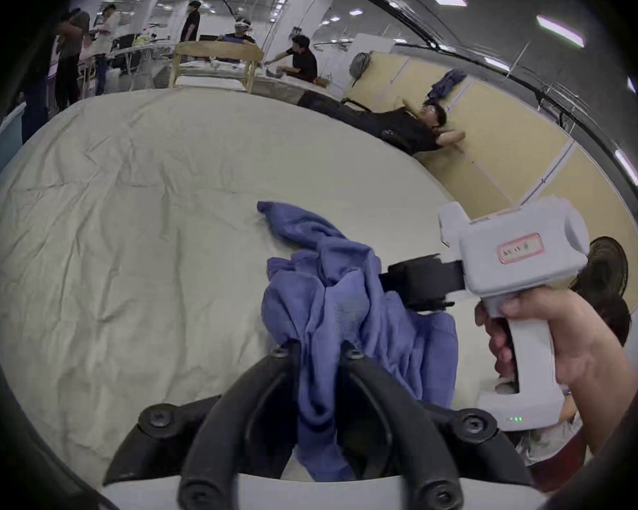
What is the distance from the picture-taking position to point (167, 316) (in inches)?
5.91

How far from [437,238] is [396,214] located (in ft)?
0.489

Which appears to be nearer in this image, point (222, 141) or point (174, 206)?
point (174, 206)

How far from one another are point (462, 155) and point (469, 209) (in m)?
0.428

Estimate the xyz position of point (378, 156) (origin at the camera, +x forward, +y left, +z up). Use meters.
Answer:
(0.724, -0.239, 0.398)

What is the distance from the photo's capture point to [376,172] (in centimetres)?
57.7

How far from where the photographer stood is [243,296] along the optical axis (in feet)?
0.650

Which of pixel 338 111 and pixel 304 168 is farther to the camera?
pixel 338 111

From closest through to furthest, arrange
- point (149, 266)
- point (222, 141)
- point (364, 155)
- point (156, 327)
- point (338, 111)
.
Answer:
point (156, 327) < point (149, 266) < point (222, 141) < point (364, 155) < point (338, 111)

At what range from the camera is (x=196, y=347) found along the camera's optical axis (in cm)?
14.9

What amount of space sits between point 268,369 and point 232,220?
21.4 cm

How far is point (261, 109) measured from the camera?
57.0 cm

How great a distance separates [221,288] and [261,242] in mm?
81

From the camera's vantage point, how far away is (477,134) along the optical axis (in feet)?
3.262

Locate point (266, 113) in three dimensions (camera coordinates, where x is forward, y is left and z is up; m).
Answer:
(0.553, 0.180, 0.475)

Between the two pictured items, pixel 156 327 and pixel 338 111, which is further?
pixel 338 111

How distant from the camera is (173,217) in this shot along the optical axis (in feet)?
0.691

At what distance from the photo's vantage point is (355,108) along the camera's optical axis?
1.263 m

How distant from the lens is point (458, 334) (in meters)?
0.302

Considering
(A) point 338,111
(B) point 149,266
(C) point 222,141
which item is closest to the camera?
(B) point 149,266

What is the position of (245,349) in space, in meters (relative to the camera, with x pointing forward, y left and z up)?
(0.168, 0.069, -0.089)

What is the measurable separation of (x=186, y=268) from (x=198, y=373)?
0.108 meters

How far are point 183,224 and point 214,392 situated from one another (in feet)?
0.632
